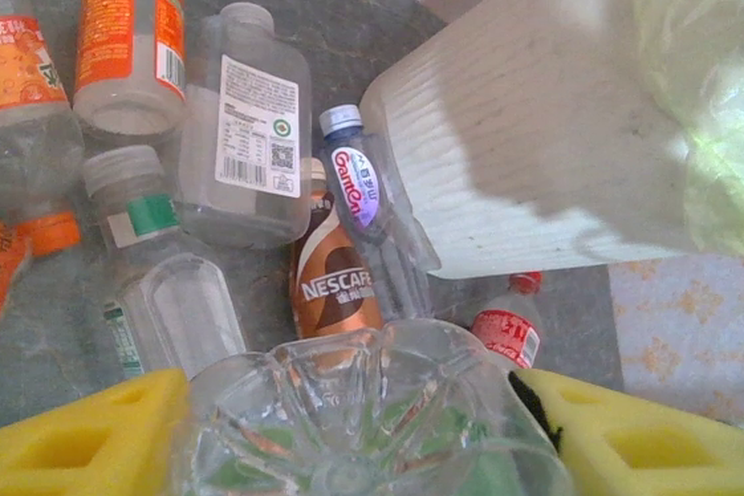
[request] If the image is cropped to the columns between its right edge and the Nescafe bottle at x=337, y=280's center, is the orange-label bottle at x=125, y=28's center inside the crop?
[reply] no
[request] In a mirror-image copy of this photo, is the blue-cap bottle at x=364, y=192 to the right or left of the orange-label bottle at x=125, y=28?
[reply] left
